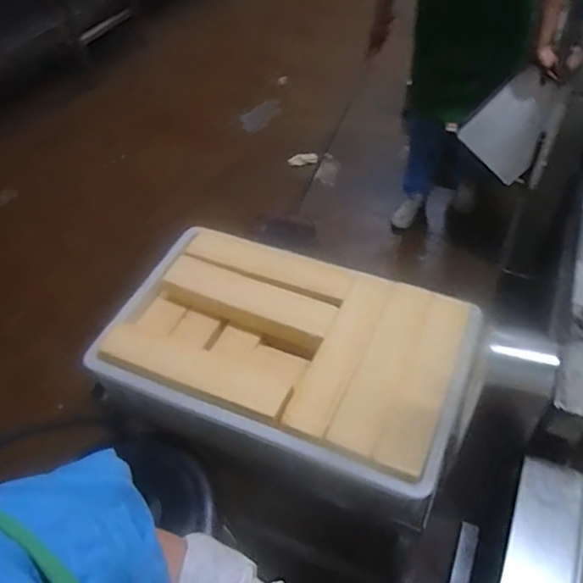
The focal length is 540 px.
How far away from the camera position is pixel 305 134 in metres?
2.610

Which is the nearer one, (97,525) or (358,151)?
(97,525)

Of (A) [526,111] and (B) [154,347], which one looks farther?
(A) [526,111]

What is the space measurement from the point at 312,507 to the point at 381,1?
1.567 m

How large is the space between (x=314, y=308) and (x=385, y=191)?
1352mm

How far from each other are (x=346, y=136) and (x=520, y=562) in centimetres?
191.4

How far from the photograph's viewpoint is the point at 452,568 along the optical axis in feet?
4.116

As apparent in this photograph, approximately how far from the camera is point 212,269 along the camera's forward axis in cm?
109.9

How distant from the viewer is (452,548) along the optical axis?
4.421 feet

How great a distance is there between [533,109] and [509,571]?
58.63 inches

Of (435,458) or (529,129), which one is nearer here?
(435,458)

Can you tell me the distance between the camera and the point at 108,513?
13.54 inches

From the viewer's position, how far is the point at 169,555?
0.440 metres

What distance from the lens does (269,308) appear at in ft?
3.427

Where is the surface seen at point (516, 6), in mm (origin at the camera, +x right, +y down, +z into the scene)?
(647, -819, 1562)

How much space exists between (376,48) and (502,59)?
0.420 meters

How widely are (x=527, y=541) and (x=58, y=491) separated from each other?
55.0 centimetres

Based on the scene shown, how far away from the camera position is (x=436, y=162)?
2149 millimetres

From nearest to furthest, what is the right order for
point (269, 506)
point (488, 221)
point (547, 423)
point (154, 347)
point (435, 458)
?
point (547, 423), point (435, 458), point (154, 347), point (269, 506), point (488, 221)

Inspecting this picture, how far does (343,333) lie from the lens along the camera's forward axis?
3.181ft

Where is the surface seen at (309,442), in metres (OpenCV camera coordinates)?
(0.029, 0.242, 0.869)

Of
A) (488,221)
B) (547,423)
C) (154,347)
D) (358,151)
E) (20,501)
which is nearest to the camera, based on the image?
(20,501)

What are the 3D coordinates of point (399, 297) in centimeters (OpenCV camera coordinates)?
(20.1, 1.2, 101.3)
